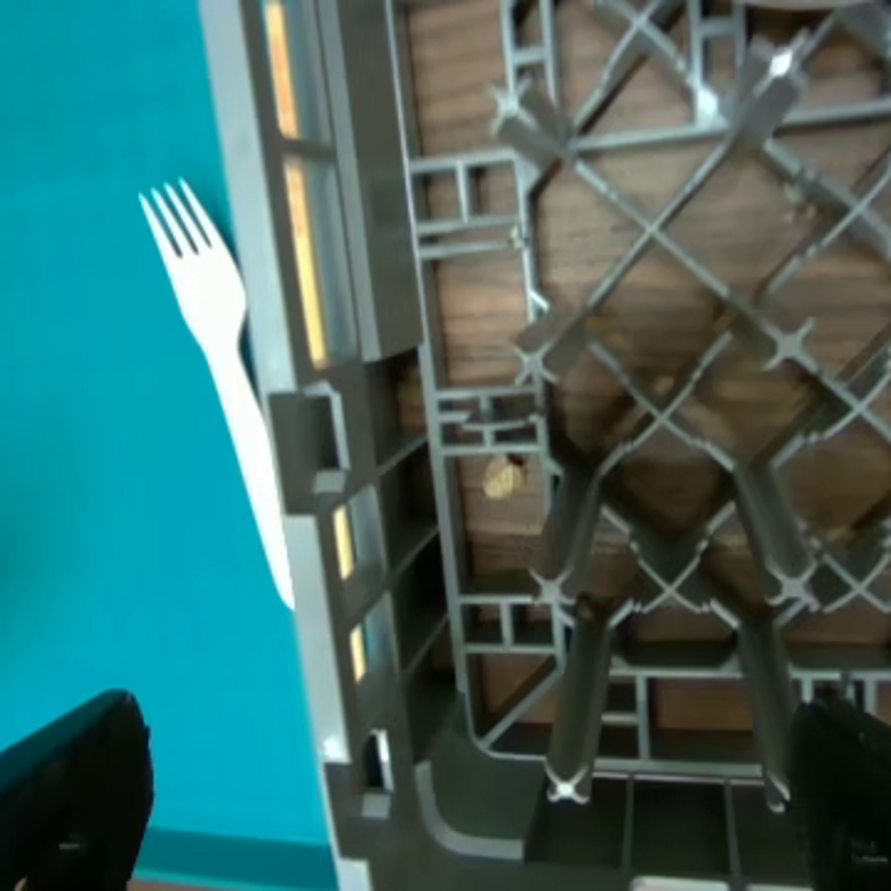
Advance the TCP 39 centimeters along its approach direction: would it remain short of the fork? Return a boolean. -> false
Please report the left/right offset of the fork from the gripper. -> left by 10 centimeters
